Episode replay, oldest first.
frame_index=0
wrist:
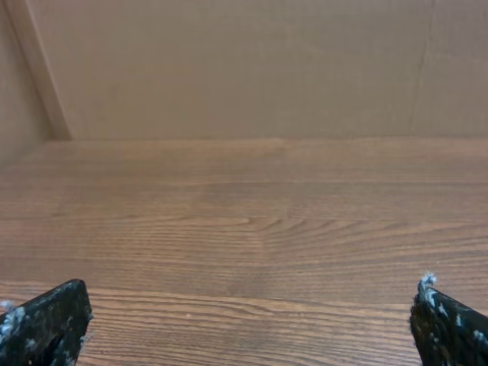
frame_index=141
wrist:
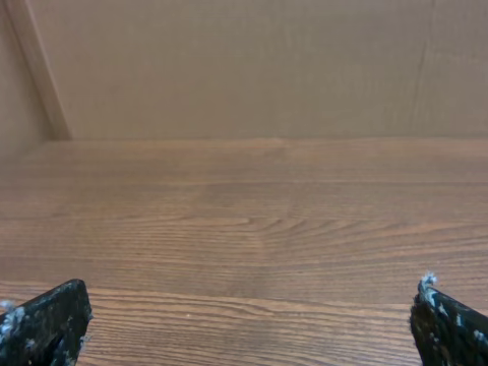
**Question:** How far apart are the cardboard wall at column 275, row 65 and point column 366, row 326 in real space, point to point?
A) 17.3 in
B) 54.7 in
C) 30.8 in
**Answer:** A

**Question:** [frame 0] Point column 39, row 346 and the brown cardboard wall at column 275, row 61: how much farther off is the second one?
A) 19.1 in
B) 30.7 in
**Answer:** A

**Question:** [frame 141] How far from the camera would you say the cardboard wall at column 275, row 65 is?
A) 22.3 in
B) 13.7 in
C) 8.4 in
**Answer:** A

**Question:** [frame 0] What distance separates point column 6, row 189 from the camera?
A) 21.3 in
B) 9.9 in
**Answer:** A

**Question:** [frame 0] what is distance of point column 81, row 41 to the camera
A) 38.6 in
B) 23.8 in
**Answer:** B

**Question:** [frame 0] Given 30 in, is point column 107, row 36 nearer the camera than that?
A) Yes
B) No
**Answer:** A

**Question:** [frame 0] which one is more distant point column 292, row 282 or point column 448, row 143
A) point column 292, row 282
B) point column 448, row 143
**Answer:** B

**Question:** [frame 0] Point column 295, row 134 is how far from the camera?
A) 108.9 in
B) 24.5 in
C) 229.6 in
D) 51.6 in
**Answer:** B

